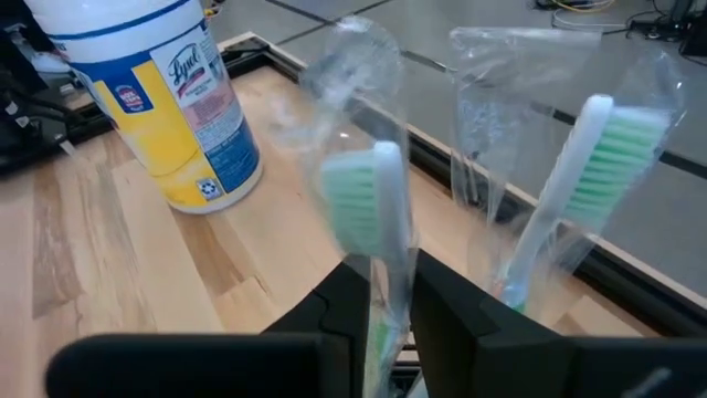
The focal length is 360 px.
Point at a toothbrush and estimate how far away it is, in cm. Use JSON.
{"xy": [608, 156], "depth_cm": 7.9}
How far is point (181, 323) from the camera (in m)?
0.279
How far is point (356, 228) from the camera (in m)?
0.085
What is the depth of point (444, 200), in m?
0.329
